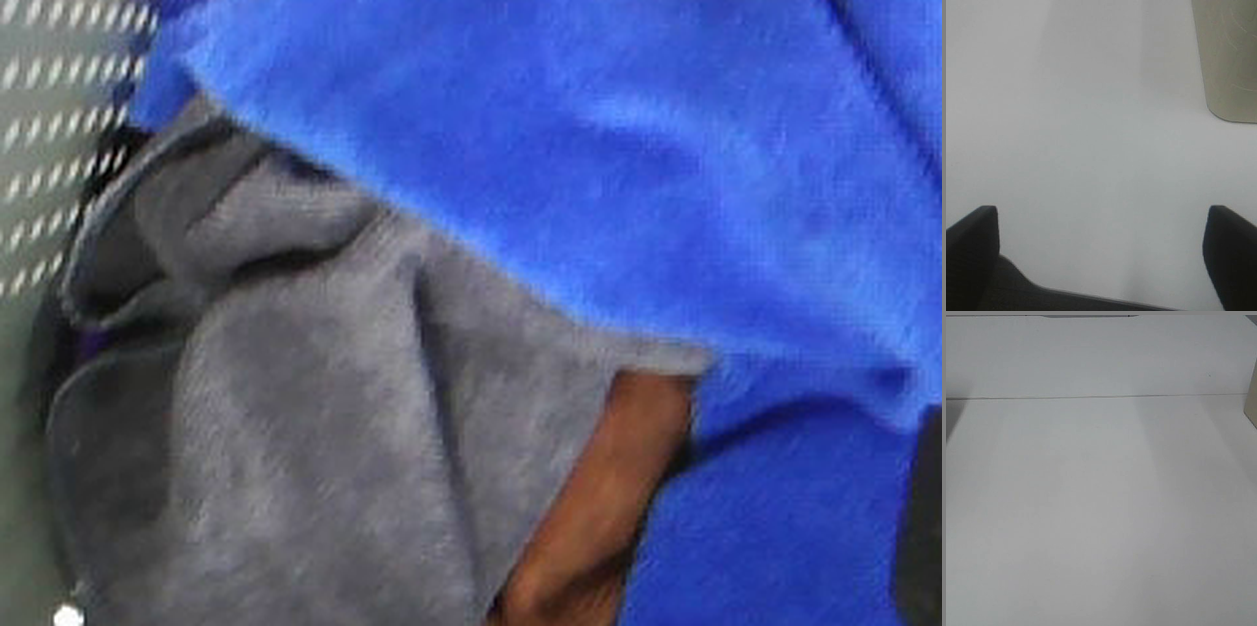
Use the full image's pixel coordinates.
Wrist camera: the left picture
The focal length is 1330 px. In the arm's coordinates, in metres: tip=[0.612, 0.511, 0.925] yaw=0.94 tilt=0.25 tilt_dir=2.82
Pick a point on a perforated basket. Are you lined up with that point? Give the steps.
Perforated basket: at (14, 111)
Going straight down, the gripper lands at: (408, 268)
Gap right in the image ≈ -0.062 m
Gap up in the image ≈ 0.027 m
Image right, in the arm's axes = (cos(yaw), sin(yaw)) = (cos(0.94), sin(0.94)) = (0.590, 0.808)
Image up, in the arm's axes = (-sin(yaw), cos(yaw)) = (-0.808, 0.590)
Move = gap right × image right + gap up × image up = -0.062 × (0.590, 0.808) + 0.027 × (-0.808, 0.590) = (-0.058, -0.034) m
Target = tip + move = (0.612, 0.511) + (-0.058, -0.034) = (0.554, 0.477) m
Distance to move = √((-0.058)² + (-0.034)²) = 0.067 m
Lined up (within 0.02 m)? 0.067 ≥ 0.02, so no
